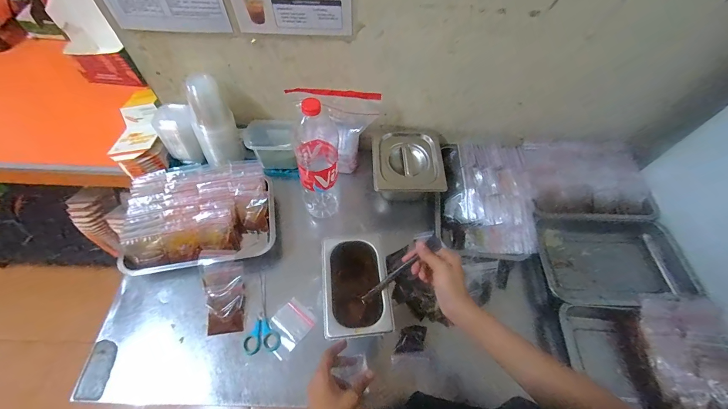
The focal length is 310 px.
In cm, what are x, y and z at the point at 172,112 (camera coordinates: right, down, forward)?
(-43.1, -20.6, 70.0)

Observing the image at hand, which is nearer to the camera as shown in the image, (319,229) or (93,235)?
(319,229)

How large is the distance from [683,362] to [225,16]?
104.8 centimetres

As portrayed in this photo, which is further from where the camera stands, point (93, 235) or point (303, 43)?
point (93, 235)

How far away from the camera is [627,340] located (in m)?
0.600

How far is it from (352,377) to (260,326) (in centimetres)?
23.3

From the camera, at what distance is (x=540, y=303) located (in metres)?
0.673

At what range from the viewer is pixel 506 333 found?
0.435 m

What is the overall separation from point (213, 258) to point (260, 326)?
17.4 centimetres

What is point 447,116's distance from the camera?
755 mm

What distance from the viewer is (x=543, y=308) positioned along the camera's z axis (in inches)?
26.30

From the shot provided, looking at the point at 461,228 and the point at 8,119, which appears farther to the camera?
the point at 8,119

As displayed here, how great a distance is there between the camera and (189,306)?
623 millimetres

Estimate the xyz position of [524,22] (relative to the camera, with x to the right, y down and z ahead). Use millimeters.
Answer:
(287, -326, 559)

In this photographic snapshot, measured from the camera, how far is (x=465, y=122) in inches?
29.66

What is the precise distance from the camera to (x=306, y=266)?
0.726 metres

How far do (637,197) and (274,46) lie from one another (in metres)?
0.900

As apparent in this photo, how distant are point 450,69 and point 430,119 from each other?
0.138 metres

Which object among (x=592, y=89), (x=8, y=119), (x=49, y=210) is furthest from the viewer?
(x=49, y=210)

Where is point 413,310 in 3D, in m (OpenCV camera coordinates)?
(0.102, 0.215, 0.635)

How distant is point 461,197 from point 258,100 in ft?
1.741

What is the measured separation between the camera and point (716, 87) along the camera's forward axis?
566 mm

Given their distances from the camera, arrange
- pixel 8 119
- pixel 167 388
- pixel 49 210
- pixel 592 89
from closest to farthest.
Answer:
pixel 167 388 < pixel 592 89 < pixel 8 119 < pixel 49 210
